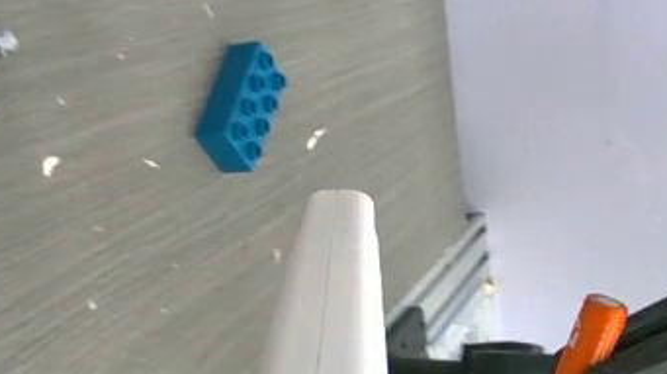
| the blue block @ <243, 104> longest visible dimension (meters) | 0.068 |
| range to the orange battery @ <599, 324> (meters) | 0.192 |
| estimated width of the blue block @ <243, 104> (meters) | 0.036 |
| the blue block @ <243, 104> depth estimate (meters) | 0.435 |
